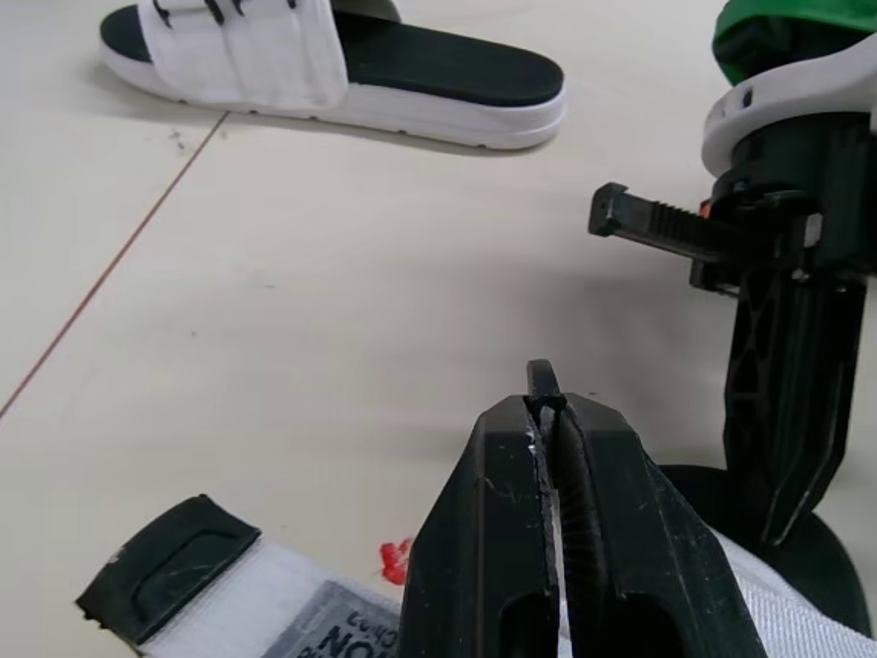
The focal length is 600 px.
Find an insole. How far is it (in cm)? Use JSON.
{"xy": [525, 69], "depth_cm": 32.6}
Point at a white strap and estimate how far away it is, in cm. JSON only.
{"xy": [273, 54], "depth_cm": 29.3}
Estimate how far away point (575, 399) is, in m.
0.093
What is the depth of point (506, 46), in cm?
34.4
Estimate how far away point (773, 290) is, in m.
0.161
